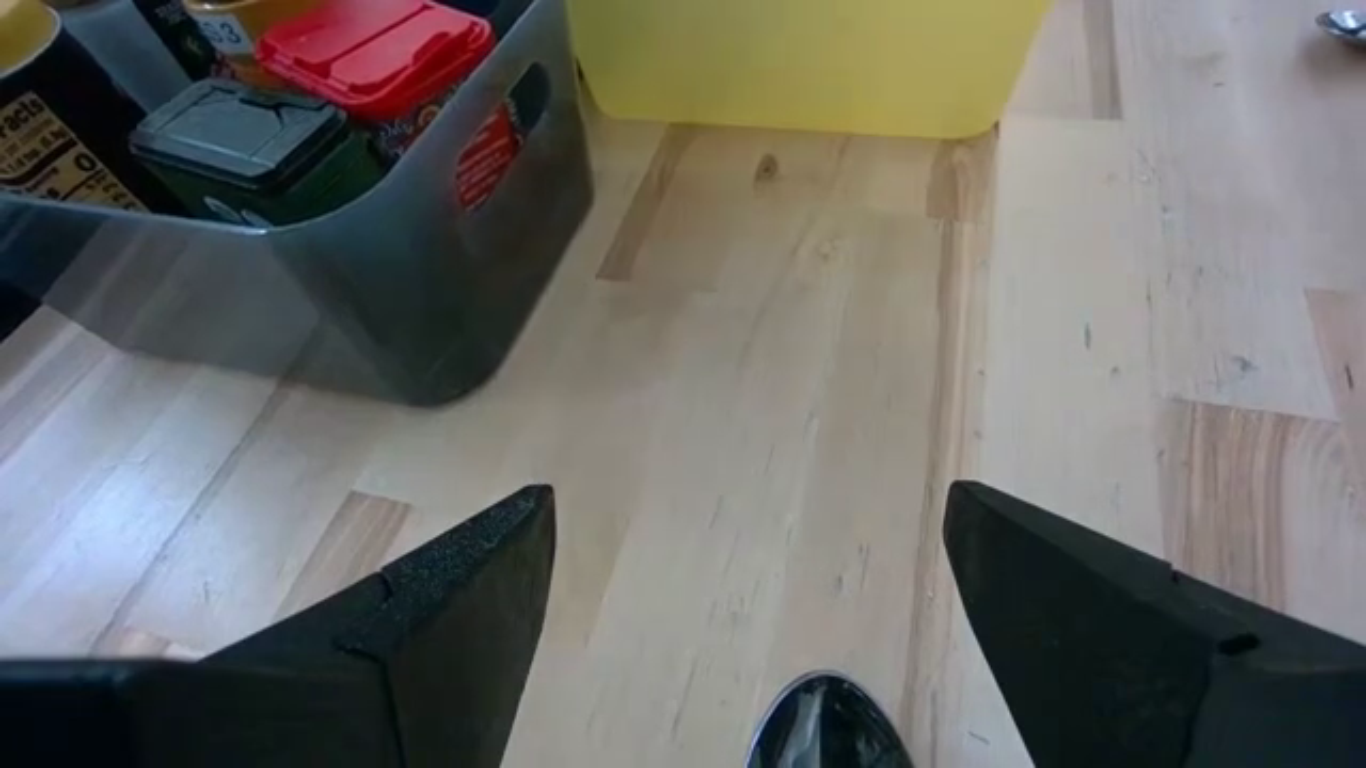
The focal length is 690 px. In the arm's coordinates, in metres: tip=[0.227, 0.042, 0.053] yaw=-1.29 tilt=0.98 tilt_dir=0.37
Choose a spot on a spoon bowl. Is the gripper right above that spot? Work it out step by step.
Spoon bowl: at (829, 724)
Where the gripper would land: (772, 640)
Error right in the image ≈ 0.010 m
Error up in the image ≈ -0.023 m
Image right, in the arm's axes = (cos(yaw), sin(yaw)) = (cos(-1.29), sin(-1.29)) = (0.277, -0.961)
Image up, in the arm's axes = (-sin(yaw), cos(yaw)) = (0.961, 0.277)
Move = error right × image right + error up × image up = 0.010 × (0.277, -0.961) + (-0.023) × (0.961, 0.277) = (-0.019, -0.016) m
New position = tip + move = (0.227, 0.042) + (-0.019, -0.016) = (0.208, 0.026) m
Length of the move = √((-0.019)² + (-0.016)²) = 0.025 m
Lined up (within 0.02 m)? 0.025 ≥ 0.02, so no
